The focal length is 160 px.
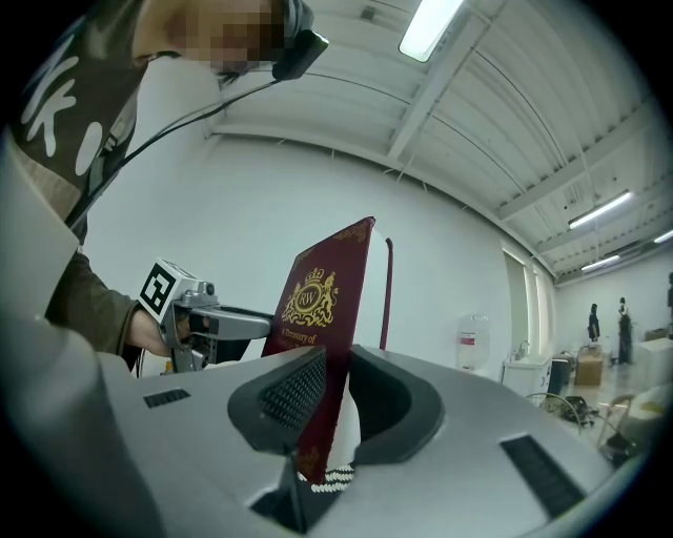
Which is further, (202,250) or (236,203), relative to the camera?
(236,203)

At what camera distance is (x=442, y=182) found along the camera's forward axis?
4.888 feet

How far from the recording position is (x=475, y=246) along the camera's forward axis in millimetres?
1614

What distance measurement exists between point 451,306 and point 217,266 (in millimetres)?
1984

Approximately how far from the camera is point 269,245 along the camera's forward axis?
3.637 feet

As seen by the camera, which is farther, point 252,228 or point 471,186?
point 471,186

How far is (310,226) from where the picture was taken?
122.0 cm

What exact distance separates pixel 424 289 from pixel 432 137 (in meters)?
1.528

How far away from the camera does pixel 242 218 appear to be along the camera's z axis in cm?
112.7

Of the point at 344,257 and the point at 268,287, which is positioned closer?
the point at 344,257

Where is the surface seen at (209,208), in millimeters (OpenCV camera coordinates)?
(-1083, -511, 1090)

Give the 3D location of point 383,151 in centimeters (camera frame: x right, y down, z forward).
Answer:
(47.5, -120.9, 139.4)

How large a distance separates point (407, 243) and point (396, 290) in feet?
1.529

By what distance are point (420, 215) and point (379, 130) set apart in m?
0.982

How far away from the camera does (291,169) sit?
136.7 centimetres

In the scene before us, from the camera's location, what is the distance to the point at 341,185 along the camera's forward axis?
4.644ft

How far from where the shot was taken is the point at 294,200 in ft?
4.157
